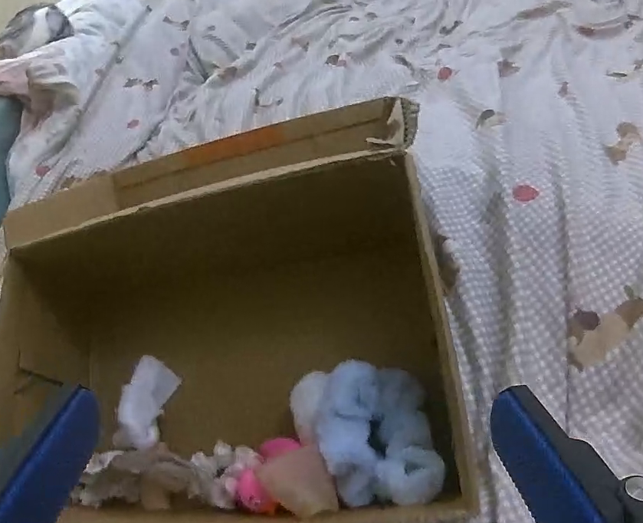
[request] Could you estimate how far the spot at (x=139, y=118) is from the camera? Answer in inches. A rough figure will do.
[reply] approximately 29 in
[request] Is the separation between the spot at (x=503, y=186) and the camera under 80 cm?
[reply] yes
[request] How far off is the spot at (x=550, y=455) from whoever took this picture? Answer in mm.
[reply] approximately 77 mm
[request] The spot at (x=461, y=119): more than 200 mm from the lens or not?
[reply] yes
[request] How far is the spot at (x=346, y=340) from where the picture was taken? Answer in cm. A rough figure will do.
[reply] approximately 31 cm
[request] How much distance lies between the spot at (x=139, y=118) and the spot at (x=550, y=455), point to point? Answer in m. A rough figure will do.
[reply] approximately 0.79 m
